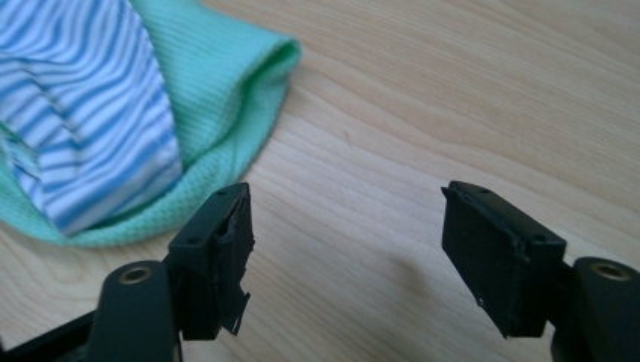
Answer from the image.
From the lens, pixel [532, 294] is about 66 millimetres away.
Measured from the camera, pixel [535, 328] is 68 millimetres away.
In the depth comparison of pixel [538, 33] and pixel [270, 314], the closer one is pixel [270, 314].
